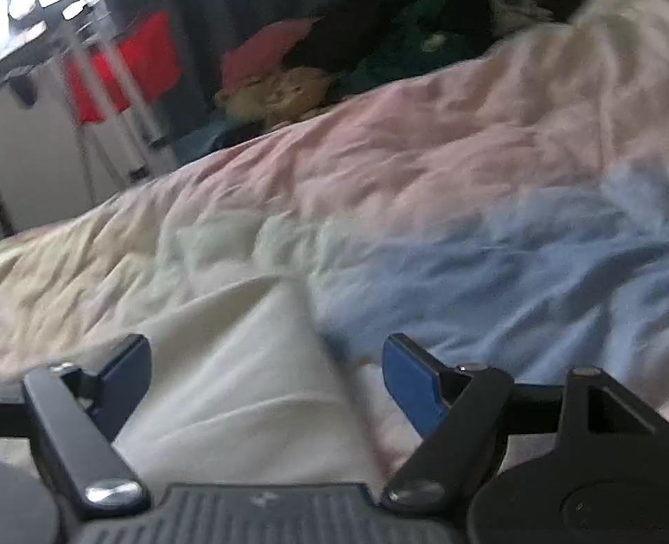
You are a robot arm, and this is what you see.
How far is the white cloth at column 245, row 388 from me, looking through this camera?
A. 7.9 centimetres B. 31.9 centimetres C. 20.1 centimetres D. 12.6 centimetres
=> B
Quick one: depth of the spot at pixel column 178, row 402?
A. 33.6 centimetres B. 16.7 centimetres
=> A
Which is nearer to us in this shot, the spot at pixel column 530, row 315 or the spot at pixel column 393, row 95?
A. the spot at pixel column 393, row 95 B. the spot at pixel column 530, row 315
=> B
